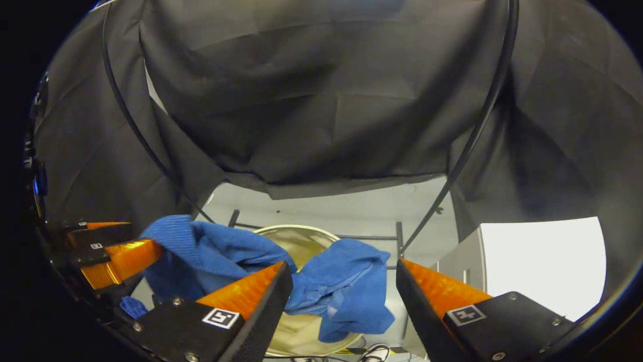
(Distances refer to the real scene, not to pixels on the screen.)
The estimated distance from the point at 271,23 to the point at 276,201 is 96.3 cm.
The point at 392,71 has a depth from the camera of 71.9 cm.
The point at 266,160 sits 108.6 cm from the camera.
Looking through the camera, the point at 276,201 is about 112.4 cm away.
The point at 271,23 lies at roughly 60.1 cm from the camera.
